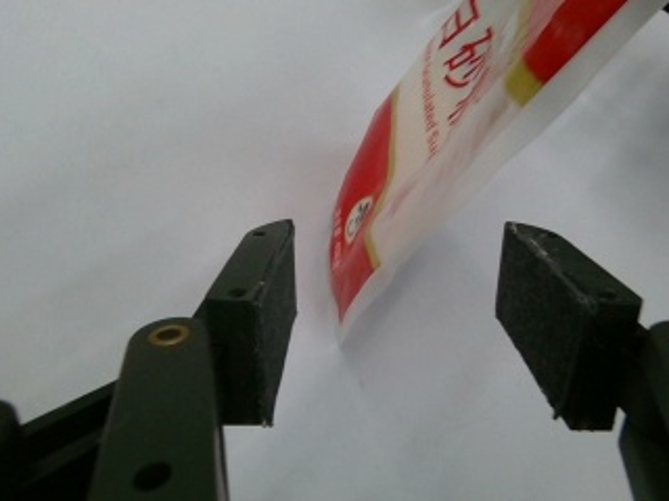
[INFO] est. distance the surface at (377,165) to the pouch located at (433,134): 38 mm.
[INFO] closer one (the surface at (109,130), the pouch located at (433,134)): The pouch located at (433,134).
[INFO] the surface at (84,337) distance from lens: 179 mm.
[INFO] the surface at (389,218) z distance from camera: 156 mm.
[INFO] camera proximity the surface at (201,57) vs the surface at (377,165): The surface at (377,165).
